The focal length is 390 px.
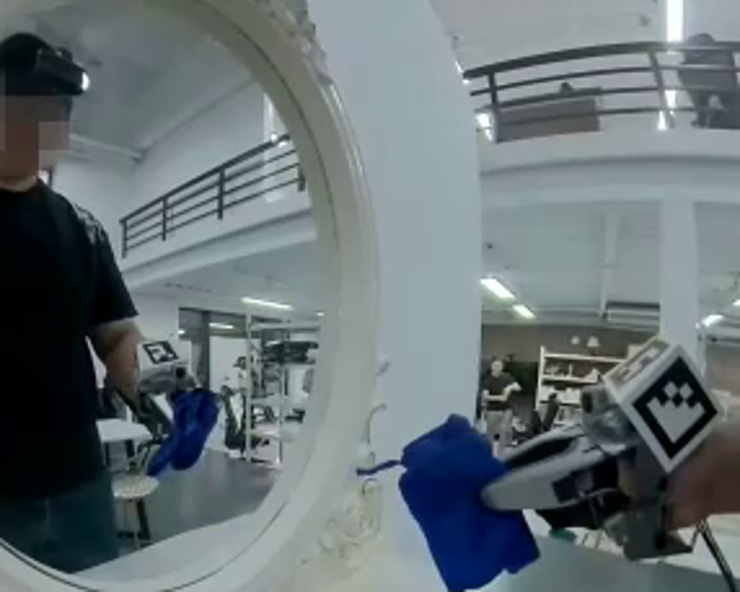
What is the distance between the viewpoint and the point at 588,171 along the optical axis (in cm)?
290.2

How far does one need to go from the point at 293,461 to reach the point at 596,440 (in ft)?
1.073

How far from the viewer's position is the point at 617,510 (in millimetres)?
269

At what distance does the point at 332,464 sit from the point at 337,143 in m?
0.392

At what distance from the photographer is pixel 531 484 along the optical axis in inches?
11.26

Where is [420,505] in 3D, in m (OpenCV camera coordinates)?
(0.048, 0.167, 0.294)

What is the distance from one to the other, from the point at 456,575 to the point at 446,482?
0.081 meters

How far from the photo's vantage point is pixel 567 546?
2.487 meters

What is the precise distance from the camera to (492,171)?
125.23 inches

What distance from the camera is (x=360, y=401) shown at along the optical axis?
0.500 m

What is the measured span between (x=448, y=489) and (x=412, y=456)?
4.2cm

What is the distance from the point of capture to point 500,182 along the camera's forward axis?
3180mm

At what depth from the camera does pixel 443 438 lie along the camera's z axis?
1.046ft

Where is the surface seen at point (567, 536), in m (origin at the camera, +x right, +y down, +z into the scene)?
(1.716, 1.780, 2.721)

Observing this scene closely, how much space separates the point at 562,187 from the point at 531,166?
266mm

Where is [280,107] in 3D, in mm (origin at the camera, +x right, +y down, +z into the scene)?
(-98, -236, 484)

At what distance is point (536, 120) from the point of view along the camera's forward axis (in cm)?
328.0
